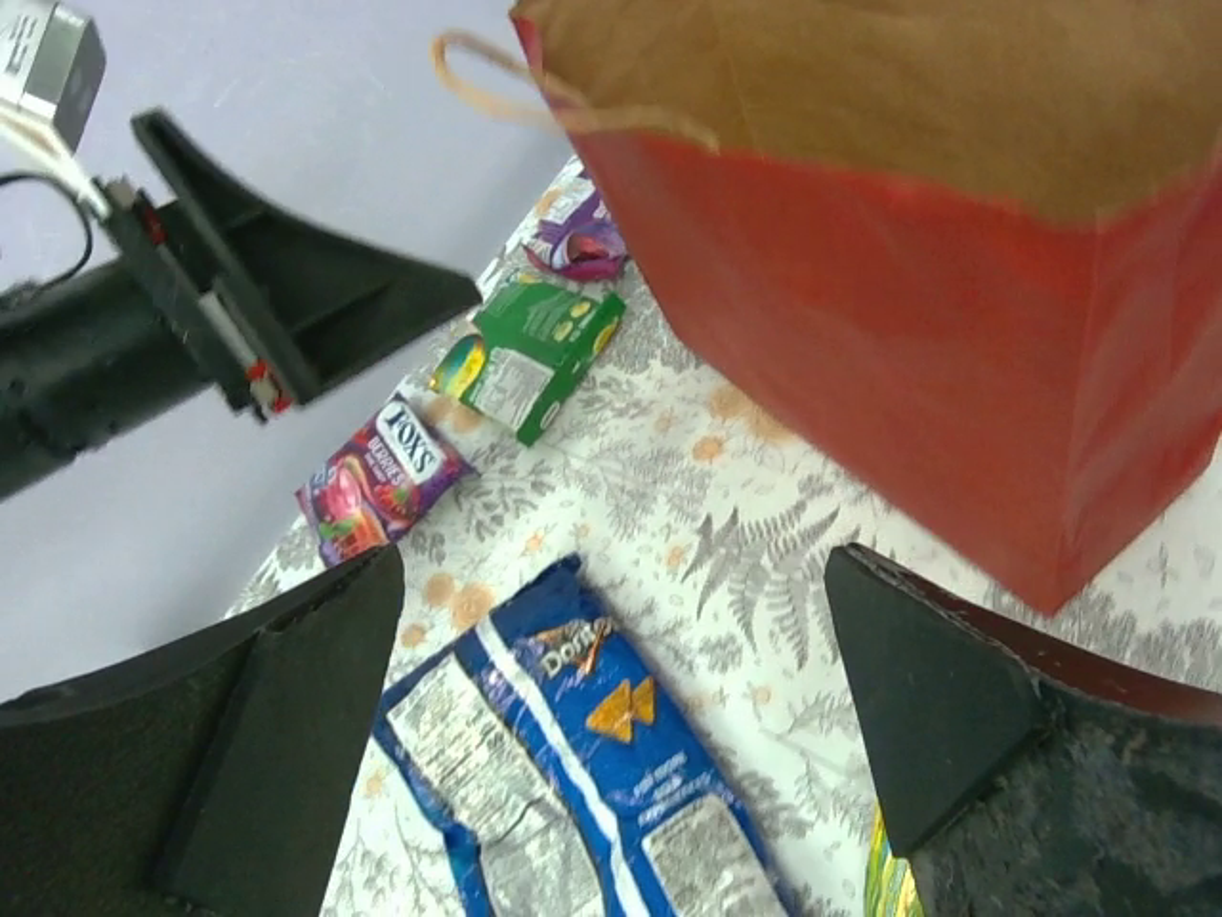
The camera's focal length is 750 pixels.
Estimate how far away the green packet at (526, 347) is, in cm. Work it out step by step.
Actual size ≈ 12.5 cm
Edges: (481, 414), (566, 291)
Apparent size = √((566 − 481)² + (414 − 291)²) = 150 px
Distance = focal length × actual size / apparent size = 750 × 12.5 / 150 = 62.5 cm
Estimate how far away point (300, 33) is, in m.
0.59
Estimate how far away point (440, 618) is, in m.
0.56
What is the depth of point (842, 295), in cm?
28.2
